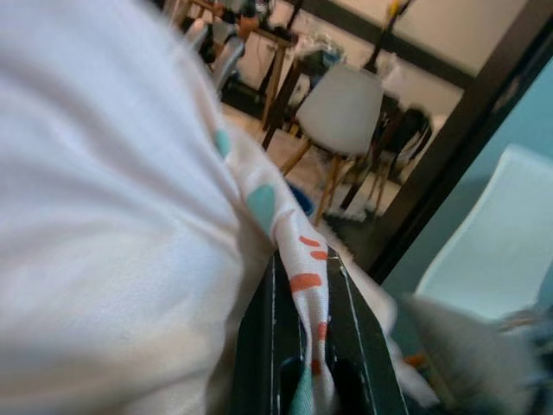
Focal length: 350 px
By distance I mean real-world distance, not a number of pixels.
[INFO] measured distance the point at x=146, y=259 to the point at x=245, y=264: 27 mm
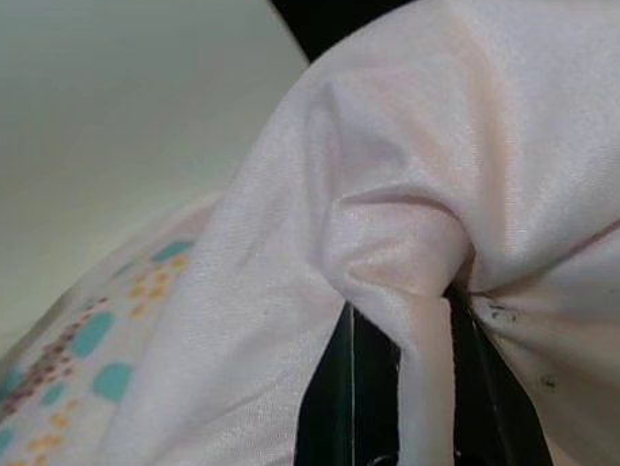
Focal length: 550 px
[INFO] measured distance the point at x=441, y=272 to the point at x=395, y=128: 26 mm
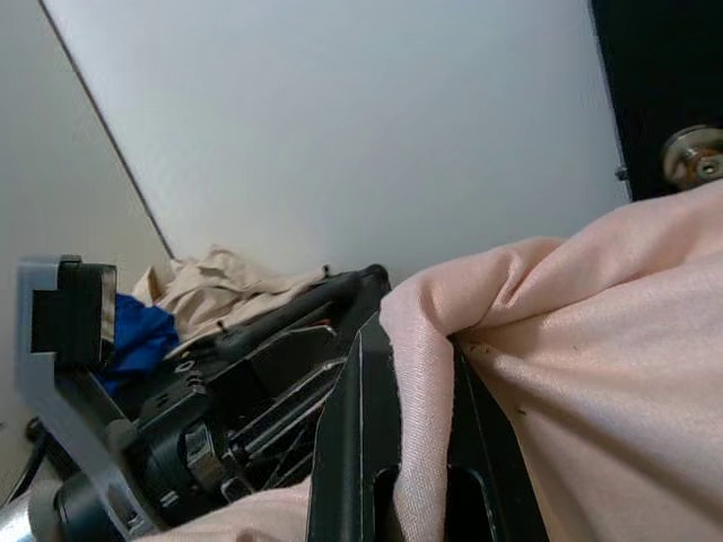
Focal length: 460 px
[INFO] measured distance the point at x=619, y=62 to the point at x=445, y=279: 495 mm
